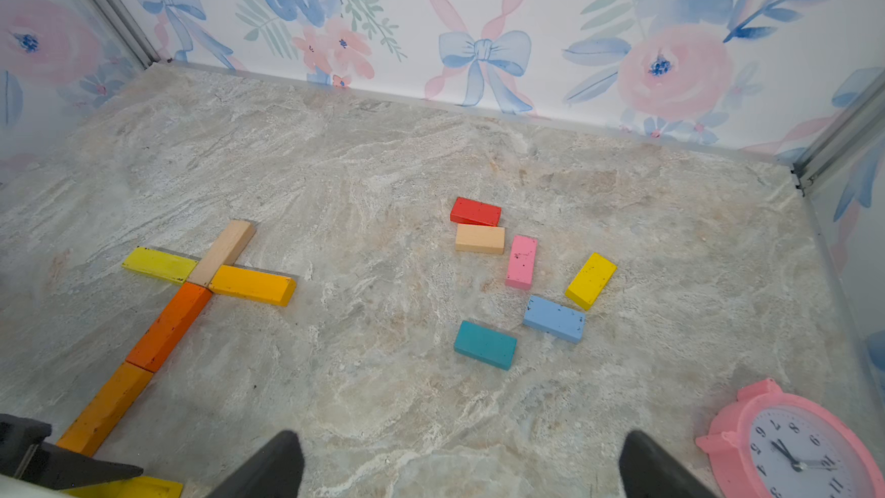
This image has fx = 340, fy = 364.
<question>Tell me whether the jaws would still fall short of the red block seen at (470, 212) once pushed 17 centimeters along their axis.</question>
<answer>yes</answer>
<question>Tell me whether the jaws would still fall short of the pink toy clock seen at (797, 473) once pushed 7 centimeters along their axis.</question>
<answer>yes</answer>
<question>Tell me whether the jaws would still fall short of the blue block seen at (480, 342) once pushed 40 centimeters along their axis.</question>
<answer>no</answer>
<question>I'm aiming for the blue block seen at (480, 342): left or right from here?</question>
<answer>right</answer>
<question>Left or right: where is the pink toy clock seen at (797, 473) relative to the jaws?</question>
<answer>right</answer>
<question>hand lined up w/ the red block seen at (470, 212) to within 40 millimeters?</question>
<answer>no</answer>
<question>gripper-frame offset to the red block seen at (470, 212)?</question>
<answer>right 0.4 centimeters, down 6.2 centimeters, forward 35.4 centimeters</answer>
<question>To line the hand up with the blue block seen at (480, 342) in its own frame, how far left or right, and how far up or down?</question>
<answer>right 1.4 centimeters, down 14.3 centimeters</answer>
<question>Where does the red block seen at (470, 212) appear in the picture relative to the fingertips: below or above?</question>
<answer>above</answer>
